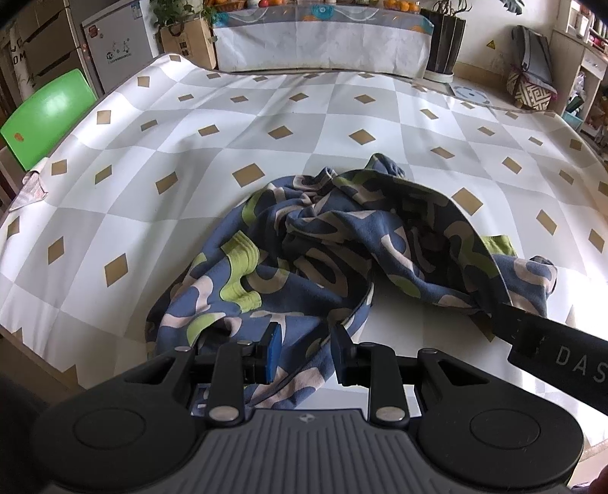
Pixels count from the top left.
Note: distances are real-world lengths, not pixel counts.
Calculate the distance from the spot at (257, 144) to the spot at (413, 273). Around 15.9 inches.
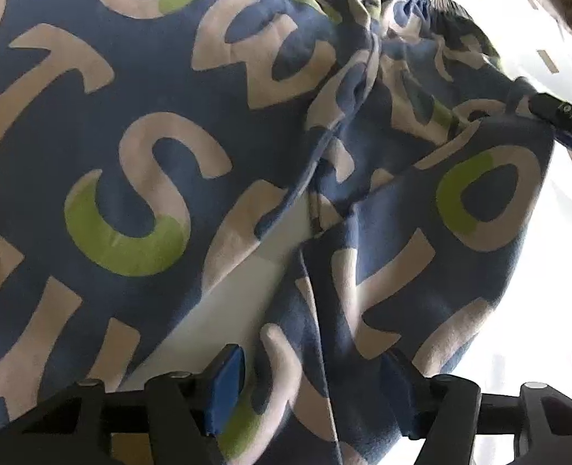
Calculate the distance from the spot at (74, 281) to the spot at (352, 76). Around 6.4 inches.
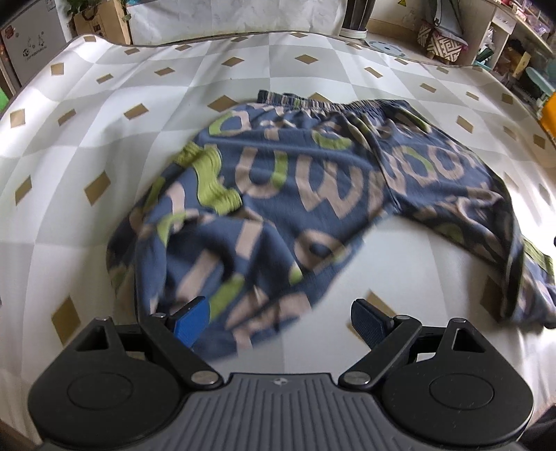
Calculate the distance from the spot at (415, 141) to the spot at (271, 309). Around 12.9 inches.
